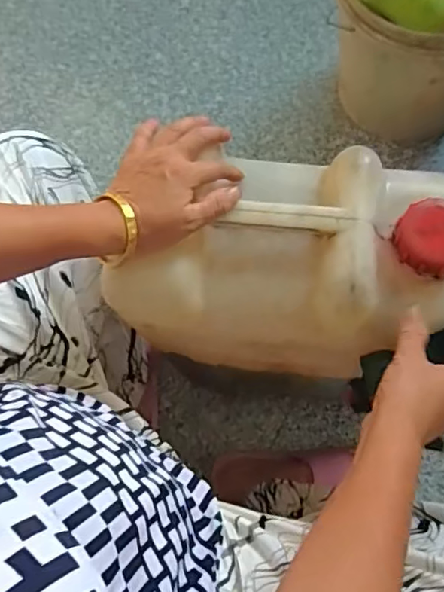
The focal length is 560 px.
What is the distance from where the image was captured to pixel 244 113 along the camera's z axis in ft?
3.35

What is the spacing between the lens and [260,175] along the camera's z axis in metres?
0.55

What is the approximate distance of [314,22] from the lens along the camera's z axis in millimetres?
1053

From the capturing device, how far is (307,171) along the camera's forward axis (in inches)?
21.44

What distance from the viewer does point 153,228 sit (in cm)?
44.1

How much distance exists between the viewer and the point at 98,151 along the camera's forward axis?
3.384 ft

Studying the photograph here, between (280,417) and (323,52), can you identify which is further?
(323,52)

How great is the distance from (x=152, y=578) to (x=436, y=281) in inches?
12.50

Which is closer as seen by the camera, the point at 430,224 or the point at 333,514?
the point at 333,514

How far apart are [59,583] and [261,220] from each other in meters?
0.33

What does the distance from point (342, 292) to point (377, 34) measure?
1.558 feet

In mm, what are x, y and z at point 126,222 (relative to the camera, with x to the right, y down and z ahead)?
(-74, -57, 439)

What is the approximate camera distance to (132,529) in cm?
35.9

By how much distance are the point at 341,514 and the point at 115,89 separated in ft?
3.06

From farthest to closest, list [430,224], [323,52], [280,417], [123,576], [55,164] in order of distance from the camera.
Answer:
[323,52], [280,417], [55,164], [430,224], [123,576]

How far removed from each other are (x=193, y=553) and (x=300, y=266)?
0.24 metres

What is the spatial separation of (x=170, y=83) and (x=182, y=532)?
2.816 ft

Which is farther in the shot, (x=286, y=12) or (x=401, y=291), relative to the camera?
(x=286, y=12)

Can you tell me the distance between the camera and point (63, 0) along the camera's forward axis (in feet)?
3.74

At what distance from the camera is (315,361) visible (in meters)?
0.56

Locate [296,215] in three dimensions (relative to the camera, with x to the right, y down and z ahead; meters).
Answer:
(0.062, -0.067, 0.467)

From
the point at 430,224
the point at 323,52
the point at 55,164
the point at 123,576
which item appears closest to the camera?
the point at 123,576

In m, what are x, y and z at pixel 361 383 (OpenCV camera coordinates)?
(0.125, 0.078, 0.499)
